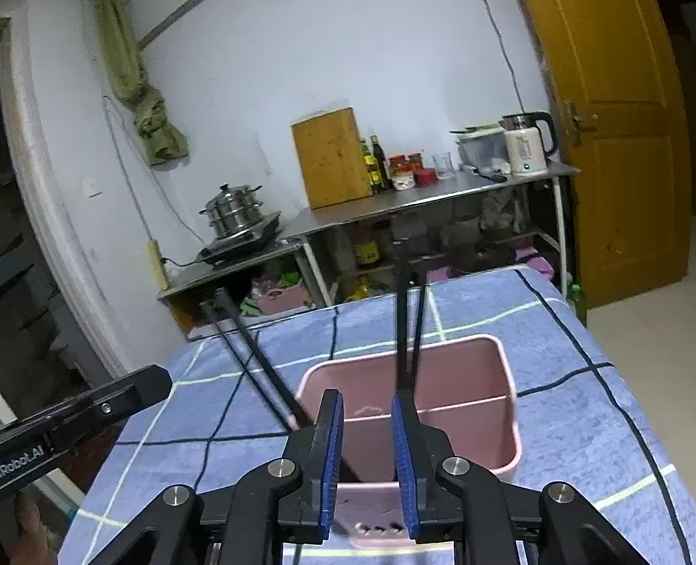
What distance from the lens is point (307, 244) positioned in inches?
51.45

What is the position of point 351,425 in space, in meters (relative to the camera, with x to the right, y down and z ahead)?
(0.002, 0.098, 0.225)

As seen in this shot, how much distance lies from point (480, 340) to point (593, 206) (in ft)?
4.555

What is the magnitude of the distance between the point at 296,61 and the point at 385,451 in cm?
170.2

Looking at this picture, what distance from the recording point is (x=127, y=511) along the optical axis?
0.318 m

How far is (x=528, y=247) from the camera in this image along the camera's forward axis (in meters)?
1.390

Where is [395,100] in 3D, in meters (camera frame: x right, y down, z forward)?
(0.210, -0.852, 1.447)

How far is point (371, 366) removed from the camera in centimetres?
25.9

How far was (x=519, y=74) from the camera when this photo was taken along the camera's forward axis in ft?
4.261

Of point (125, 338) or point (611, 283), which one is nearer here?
point (125, 338)

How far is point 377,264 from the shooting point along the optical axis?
1.631 metres

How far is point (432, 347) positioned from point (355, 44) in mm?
1619

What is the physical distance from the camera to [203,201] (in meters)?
1.728

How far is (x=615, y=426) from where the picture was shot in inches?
9.08

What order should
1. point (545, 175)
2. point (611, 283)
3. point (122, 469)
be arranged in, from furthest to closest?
point (611, 283), point (545, 175), point (122, 469)

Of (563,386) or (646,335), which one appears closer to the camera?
(563,386)

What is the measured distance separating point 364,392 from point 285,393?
0.075 meters

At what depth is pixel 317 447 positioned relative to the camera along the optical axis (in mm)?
85

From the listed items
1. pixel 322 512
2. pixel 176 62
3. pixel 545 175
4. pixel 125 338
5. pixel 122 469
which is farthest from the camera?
pixel 176 62

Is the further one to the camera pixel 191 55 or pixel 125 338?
pixel 191 55

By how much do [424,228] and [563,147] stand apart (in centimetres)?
74.0

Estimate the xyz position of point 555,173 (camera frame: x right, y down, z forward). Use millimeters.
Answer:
(737, -414, 1047)

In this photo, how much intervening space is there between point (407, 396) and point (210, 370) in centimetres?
56.8
